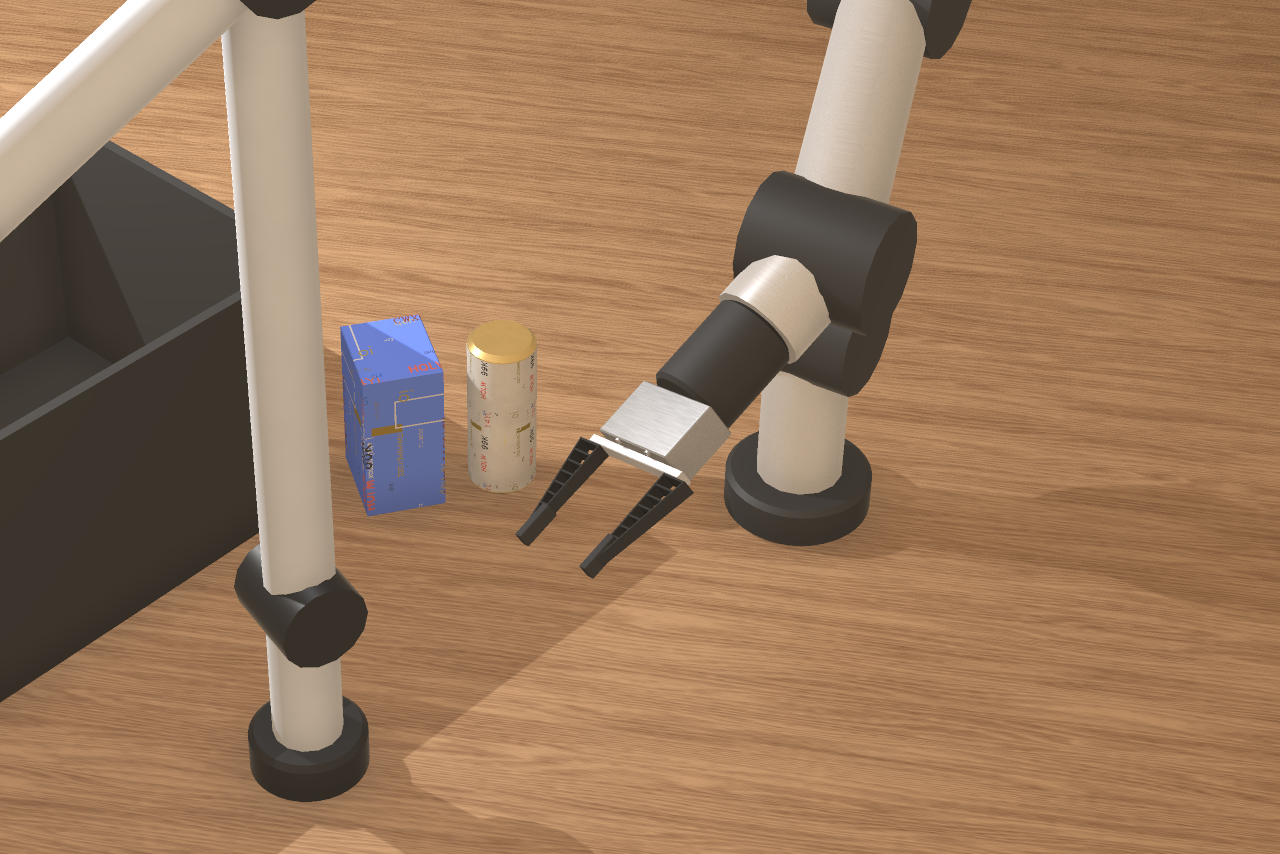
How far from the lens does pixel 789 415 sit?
2.164 meters

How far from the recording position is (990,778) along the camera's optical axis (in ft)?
6.648

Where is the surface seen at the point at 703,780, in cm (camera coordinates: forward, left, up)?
(201.6, -4.4, -24.5)

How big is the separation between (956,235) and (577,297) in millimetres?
347

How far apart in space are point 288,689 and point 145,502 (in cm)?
22.1

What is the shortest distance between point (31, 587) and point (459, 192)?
68.7 cm

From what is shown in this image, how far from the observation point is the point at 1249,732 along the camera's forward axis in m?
2.070

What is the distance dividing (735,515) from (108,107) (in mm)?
771

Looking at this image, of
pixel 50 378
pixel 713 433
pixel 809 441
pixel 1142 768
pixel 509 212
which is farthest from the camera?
pixel 509 212

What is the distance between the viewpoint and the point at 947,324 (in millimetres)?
2443

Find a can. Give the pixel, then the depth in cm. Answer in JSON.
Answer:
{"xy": [501, 406], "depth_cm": 219.4}

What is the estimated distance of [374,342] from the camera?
2187mm

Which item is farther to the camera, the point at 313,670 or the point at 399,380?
the point at 399,380

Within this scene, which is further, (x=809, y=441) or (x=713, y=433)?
(x=809, y=441)

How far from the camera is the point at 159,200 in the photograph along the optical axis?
2203 mm

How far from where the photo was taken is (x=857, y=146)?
193.1cm

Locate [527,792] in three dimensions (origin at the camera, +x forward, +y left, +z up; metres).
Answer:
(2.002, 0.077, -0.252)

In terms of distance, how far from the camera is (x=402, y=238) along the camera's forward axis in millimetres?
2518
